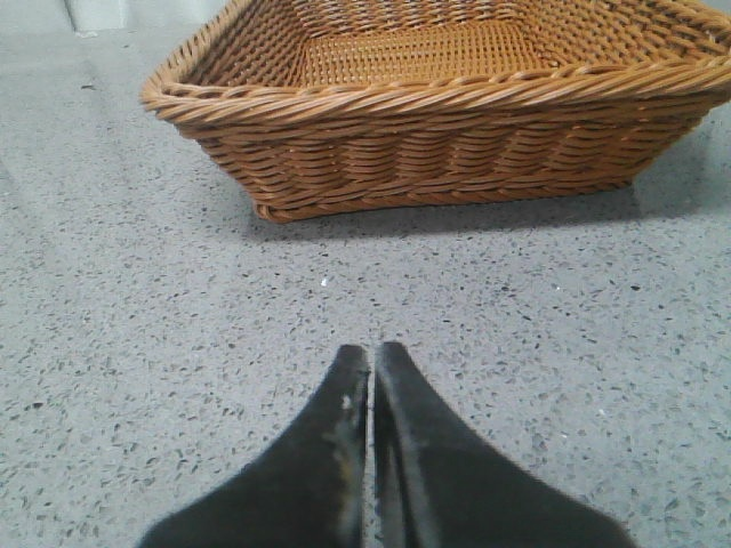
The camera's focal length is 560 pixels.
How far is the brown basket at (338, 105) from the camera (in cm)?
20.6
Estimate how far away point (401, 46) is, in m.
0.438
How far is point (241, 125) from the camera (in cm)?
20.6
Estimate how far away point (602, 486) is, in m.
0.144
